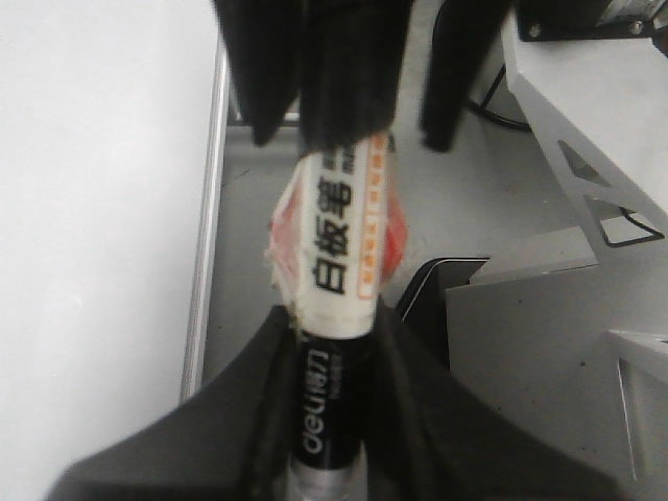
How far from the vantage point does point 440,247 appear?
1153mm

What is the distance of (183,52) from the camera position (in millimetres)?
431

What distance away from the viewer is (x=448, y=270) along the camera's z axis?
38.93 inches

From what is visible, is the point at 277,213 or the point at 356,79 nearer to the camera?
the point at 356,79

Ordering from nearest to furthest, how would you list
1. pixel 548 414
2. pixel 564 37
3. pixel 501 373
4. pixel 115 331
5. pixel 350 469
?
pixel 350 469 → pixel 115 331 → pixel 564 37 → pixel 548 414 → pixel 501 373

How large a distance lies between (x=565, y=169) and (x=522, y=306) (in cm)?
26.7

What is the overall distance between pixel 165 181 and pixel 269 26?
33.1 cm

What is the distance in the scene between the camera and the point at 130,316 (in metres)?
0.348

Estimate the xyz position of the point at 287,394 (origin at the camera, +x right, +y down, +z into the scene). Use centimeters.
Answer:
(-0.9, 3.1, 9.6)

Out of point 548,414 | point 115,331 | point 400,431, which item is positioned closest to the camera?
point 400,431

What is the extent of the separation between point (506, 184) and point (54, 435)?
110.4 cm

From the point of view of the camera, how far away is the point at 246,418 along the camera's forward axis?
0.073 m

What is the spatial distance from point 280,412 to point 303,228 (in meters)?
0.033

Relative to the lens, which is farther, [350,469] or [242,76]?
[350,469]

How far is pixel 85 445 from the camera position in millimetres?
308

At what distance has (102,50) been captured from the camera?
363mm

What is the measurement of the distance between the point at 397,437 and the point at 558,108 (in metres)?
0.360

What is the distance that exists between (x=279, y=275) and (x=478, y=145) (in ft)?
3.956

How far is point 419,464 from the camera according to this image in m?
0.066

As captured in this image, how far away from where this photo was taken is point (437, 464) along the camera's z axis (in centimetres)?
6.4

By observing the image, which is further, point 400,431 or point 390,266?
point 390,266

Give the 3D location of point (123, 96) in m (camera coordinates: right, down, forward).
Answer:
(-0.152, -0.094, 0.372)

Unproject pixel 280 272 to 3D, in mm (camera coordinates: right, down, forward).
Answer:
(-12, 10, 115)
